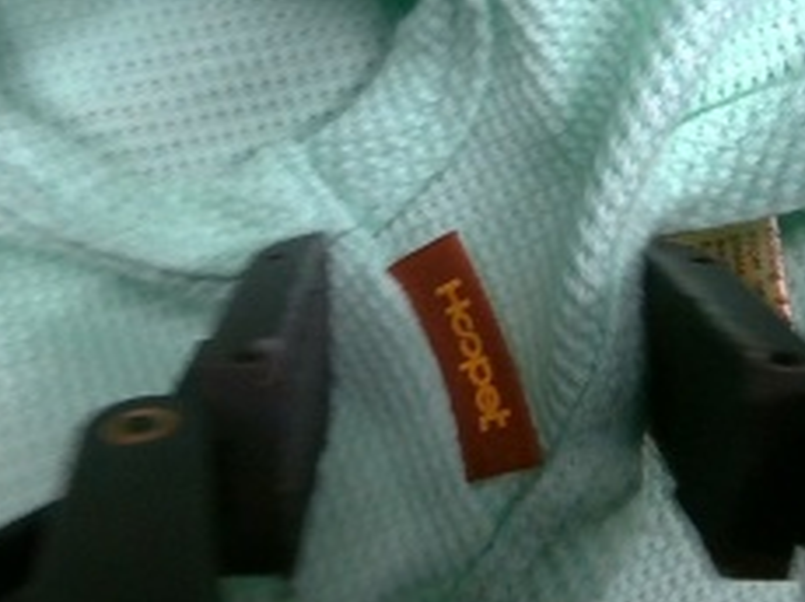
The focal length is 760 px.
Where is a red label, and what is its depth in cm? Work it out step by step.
Location: (435, 271)
Opposite edges: (425, 246), (508, 469)
Apparent size = sqrt((508 - 425)^2 + (469 - 246)^2) = 238 px
Physical size: about 2.9 cm
Distance = focal length * physical size / apparent size = 760 * 2.9 / 238 = 9.3 cm
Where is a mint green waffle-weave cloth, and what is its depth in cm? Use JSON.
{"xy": [75, 61], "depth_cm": 9.1}
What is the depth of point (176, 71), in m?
0.092
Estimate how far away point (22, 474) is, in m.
0.089
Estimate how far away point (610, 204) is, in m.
0.088
